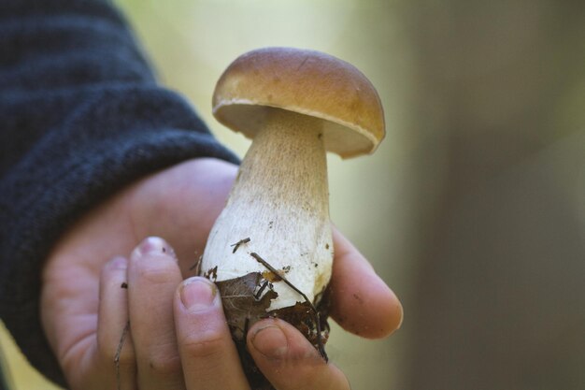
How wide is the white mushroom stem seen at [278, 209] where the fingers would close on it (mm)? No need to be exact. Something like 39 mm.
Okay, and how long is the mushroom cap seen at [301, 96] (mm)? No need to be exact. Best guess, 60 mm.
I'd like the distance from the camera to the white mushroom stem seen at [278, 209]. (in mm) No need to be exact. Around 236 mm.
